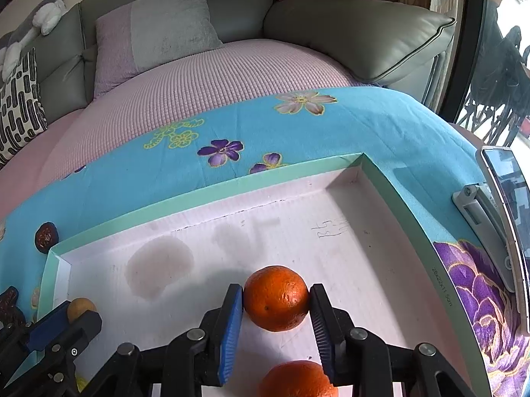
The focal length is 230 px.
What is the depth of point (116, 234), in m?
0.157
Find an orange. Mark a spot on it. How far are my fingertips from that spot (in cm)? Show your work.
Where the fingertips would meet: at (275, 295), depth ≈ 12.9 cm
Orange: at (276, 298), depth ≈ 10.6 cm
Ahead = object depth − fingertip depth = 10.6 − 12.9 = -2.3 cm
Right of the fingertips ≈ 0.1 cm
Down from the fingertips ≈ -0.5 cm
Distance = √(ahead² + right² + down²) = √((-2.3)² + 0.1² + (-0.5)²) = 2.4 cm
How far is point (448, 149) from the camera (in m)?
0.206
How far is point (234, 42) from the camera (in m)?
0.561
